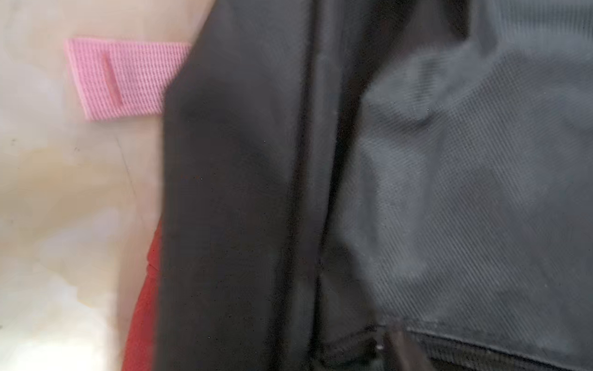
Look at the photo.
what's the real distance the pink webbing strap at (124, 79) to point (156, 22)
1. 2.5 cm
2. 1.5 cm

1

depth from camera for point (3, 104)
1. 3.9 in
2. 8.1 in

1

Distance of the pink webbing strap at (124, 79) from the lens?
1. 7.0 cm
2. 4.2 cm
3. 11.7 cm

3

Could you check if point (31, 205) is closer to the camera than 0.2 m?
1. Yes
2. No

1

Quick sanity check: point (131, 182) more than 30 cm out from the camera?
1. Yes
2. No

2

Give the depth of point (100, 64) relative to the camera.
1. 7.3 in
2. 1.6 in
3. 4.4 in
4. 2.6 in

3

